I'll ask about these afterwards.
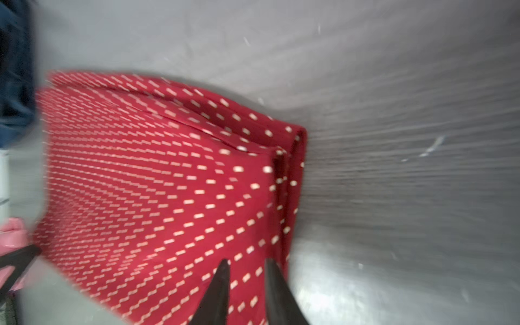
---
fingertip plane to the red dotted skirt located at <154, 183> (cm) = 9
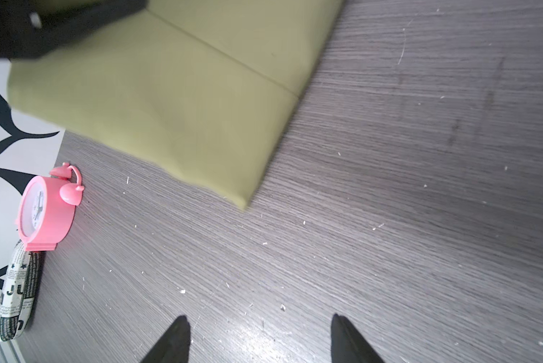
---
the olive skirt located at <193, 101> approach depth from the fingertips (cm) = 13
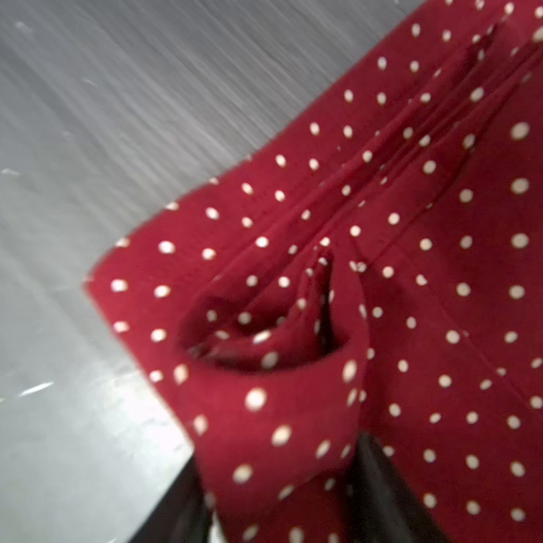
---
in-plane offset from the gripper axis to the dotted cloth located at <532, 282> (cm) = right 9, then up 4
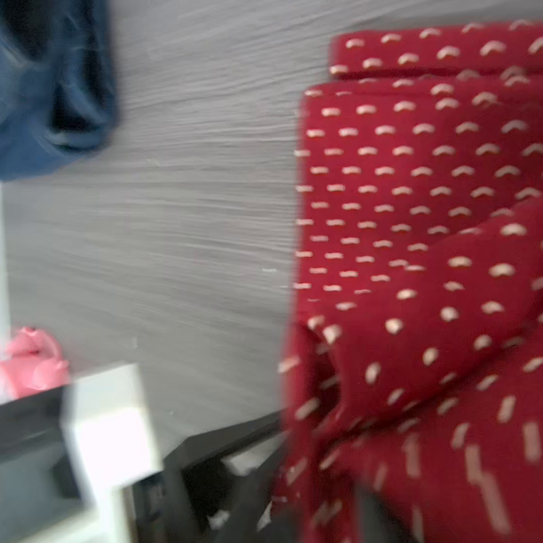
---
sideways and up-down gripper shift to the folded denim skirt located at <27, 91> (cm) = left 20, then up 10
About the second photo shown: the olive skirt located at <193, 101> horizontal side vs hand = left
